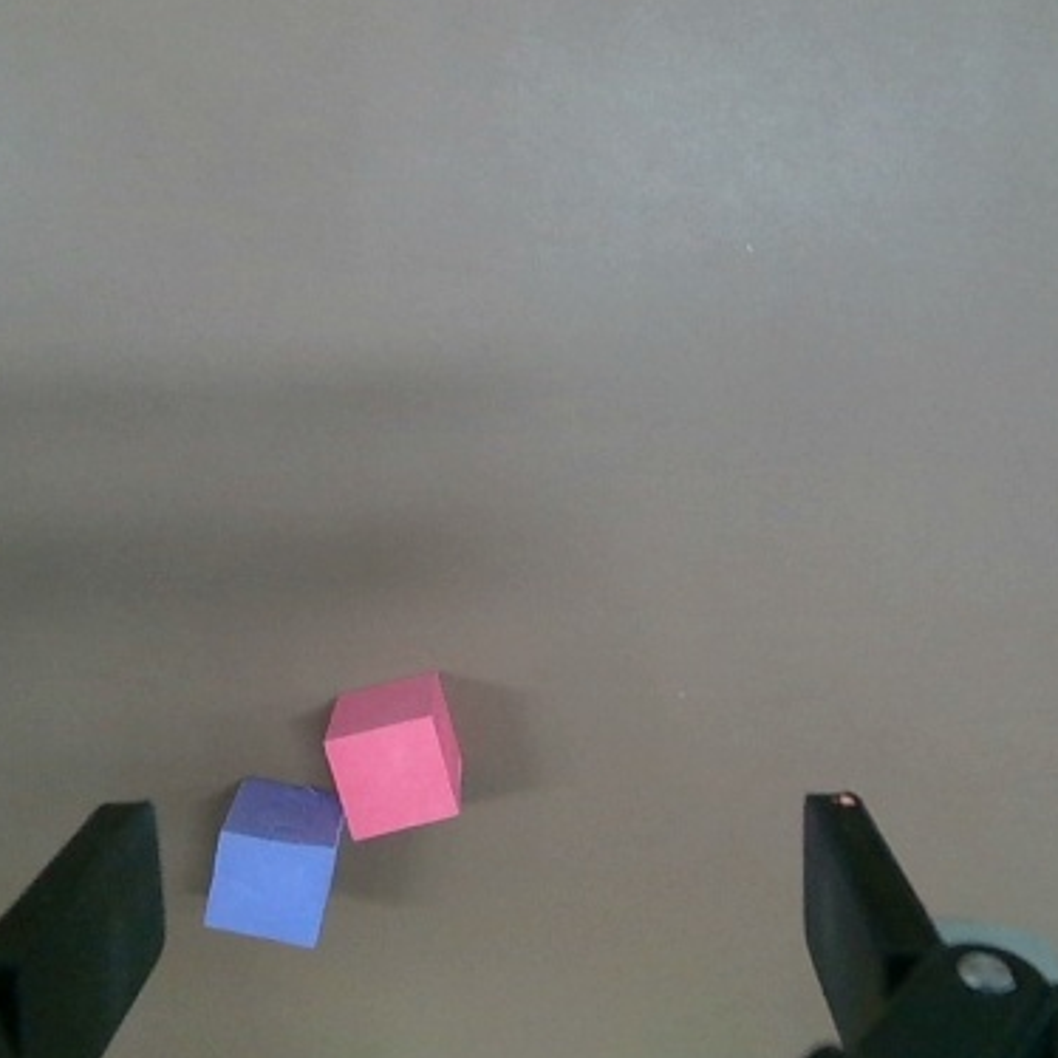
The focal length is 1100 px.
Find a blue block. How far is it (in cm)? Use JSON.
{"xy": [278, 844], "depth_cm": 58.5}
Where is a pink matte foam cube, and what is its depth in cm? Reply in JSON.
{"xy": [391, 739], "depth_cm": 57.4}
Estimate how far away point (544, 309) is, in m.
0.596
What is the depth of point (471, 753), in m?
0.637
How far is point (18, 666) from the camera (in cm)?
62.3
